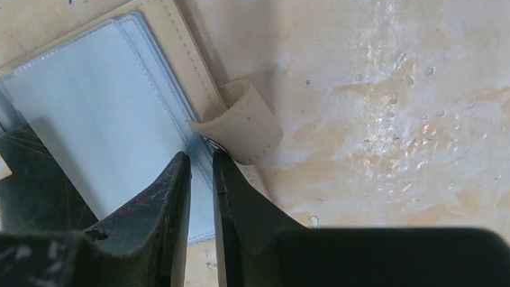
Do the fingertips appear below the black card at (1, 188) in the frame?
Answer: No
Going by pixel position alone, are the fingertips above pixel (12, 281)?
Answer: Yes
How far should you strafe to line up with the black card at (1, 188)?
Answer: Left by 8.5 centimeters
